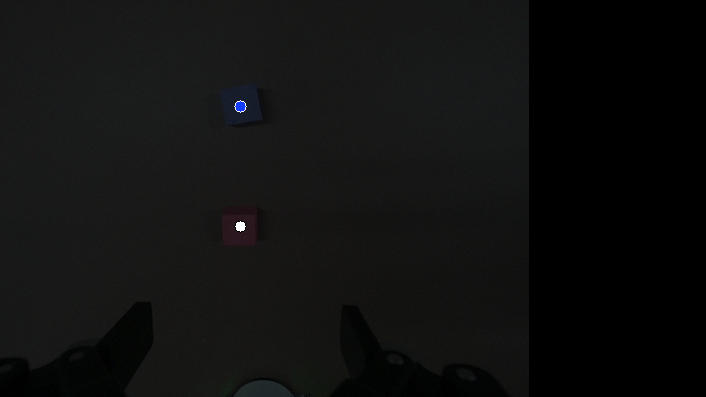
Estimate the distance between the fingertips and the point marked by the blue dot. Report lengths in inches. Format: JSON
{"answer_in": 16.9}
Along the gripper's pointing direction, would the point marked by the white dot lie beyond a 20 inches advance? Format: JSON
{"answer": false}
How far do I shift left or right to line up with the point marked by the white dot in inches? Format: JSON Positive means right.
{"right_in": -1.5}
